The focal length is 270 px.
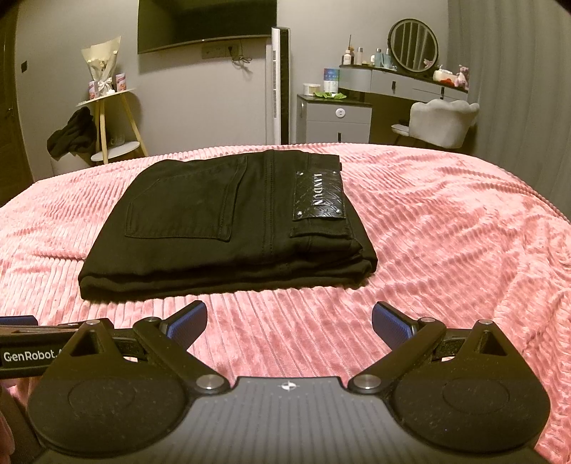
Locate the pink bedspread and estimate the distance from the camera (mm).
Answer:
(446, 250), 328 mm

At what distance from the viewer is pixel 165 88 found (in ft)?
5.680

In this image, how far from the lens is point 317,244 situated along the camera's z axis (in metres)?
0.258

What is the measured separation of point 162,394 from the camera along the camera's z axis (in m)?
0.049

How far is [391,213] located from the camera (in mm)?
396

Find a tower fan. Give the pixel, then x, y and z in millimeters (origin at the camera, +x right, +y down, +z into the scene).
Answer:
(278, 86), at (-68, -1091, 1584)

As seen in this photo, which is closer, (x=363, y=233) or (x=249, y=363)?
(x=249, y=363)

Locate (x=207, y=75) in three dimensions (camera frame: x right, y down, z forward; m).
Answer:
(-0.658, -1.366, 1.742)

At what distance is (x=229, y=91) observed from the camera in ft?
6.067

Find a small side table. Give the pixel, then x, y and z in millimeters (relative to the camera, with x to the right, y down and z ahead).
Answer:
(103,133), at (-1390, -835, 1497)

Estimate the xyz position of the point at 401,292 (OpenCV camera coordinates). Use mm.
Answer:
(130, 55, 282)

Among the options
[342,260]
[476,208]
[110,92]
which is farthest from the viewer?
[110,92]

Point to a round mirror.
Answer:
(414,46)

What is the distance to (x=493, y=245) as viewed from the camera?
0.327 metres

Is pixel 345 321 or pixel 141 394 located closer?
pixel 141 394

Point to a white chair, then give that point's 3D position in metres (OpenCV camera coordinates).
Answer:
(443, 121), at (0.977, -0.779, 1.335)

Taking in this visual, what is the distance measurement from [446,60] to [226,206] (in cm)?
258.0

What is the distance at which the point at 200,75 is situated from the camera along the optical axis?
5.683 feet

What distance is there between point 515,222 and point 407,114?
1615 mm

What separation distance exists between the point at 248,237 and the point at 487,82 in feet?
7.160

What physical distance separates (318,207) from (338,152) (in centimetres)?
37.8

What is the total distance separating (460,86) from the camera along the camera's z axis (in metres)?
1.558
